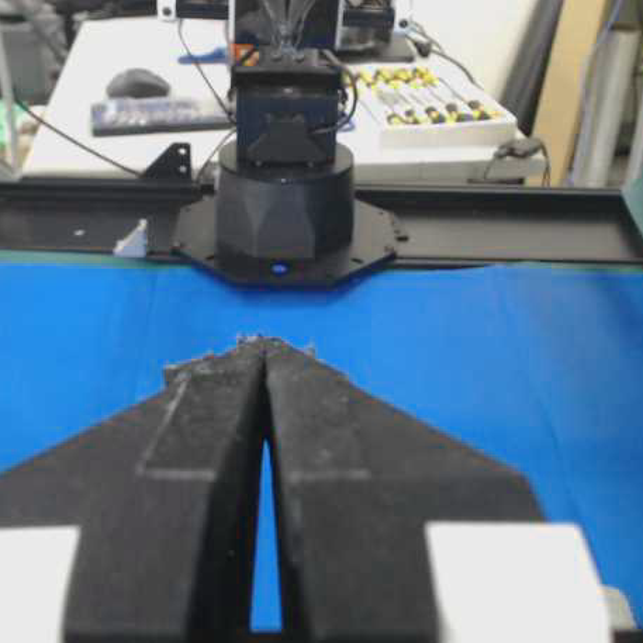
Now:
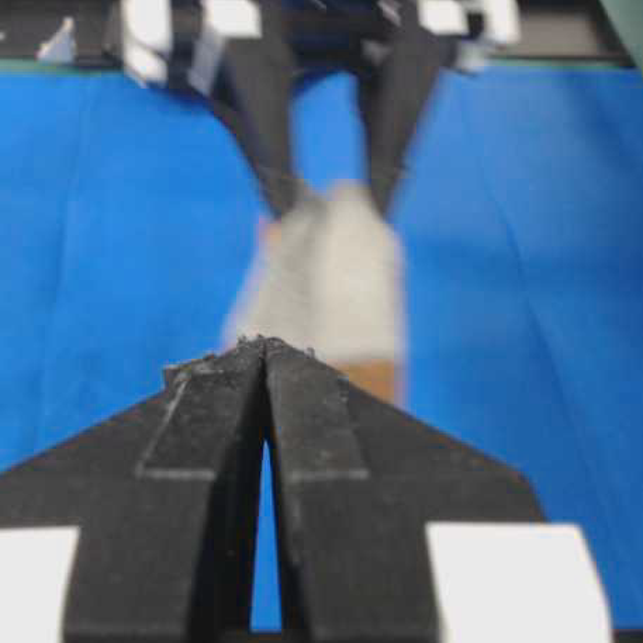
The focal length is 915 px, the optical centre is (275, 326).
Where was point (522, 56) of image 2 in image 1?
[554, 260]
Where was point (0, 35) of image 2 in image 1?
[80, 233]
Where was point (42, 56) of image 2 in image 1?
[118, 251]
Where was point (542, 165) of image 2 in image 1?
[577, 358]
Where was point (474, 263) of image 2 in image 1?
[515, 448]
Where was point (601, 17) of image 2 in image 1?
[629, 225]
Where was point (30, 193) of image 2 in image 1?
[102, 372]
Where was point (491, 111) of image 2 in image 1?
[528, 308]
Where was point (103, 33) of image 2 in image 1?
[173, 233]
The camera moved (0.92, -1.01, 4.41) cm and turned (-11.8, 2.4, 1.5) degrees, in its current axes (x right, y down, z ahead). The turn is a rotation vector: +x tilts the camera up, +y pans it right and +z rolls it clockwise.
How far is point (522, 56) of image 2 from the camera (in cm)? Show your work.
Same point in image 1: (554, 260)
Lens distortion: small
Without the rotation = (554, 260) rotated by (11.8, -2.4, -1.5) degrees = (518, 60)
Parallax in x = 518 - 522 = -4 px, too small to triangulate
Estimated depth: about 79.6 cm
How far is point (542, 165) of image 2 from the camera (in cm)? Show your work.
Same point in image 1: (577, 358)
Lens distortion: small
Without the rotation = (577, 358) rotated by (11.8, -2.4, -1.5) degrees = (537, 161)
Parallax in x = 537 - 542 = -5 px, too small to triangulate
Estimated depth: about 67.0 cm
